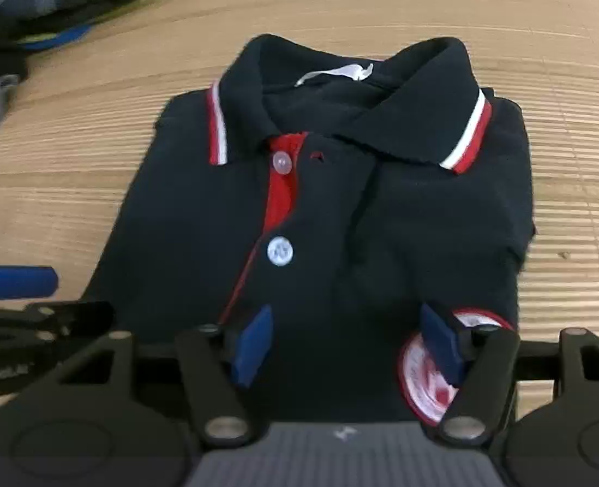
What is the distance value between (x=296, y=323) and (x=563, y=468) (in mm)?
133

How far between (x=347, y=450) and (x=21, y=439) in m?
0.055

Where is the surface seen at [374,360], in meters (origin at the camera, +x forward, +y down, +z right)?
(0.161, 0.048, 0.030)

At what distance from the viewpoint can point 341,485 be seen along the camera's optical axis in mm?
47

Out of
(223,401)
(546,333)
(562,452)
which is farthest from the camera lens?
(546,333)

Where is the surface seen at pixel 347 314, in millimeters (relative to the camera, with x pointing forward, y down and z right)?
(169, 30, 20)

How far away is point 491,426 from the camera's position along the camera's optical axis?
0.186ft

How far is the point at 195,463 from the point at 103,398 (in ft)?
0.080

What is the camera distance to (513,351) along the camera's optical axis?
0.084m

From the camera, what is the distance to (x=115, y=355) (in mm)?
84

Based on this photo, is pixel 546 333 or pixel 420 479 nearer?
pixel 420 479

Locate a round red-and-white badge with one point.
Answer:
[422, 381]

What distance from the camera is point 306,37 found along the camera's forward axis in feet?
1.172

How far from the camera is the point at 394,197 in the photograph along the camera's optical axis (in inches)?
7.59

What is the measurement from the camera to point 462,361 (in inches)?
3.58

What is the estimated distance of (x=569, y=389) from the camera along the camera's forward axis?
0.201ft

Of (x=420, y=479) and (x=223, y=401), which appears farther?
(x=223, y=401)
